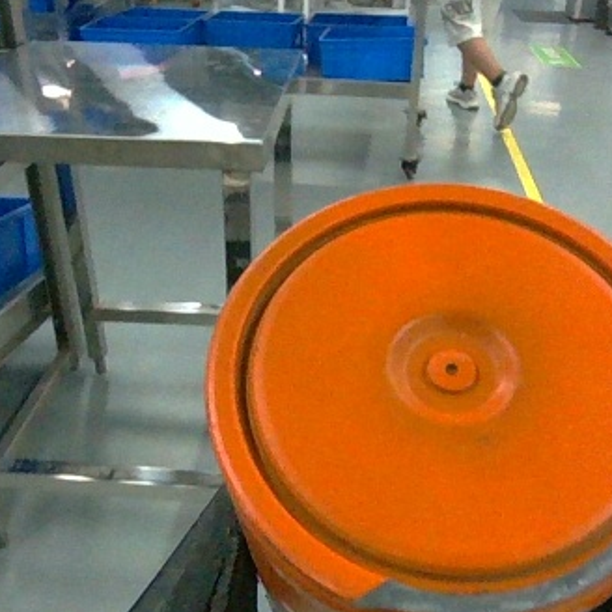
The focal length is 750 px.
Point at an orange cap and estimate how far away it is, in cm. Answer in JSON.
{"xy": [459, 392], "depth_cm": 6.5}
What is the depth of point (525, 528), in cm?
6.3
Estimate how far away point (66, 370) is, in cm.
181.5
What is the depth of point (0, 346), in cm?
154.3
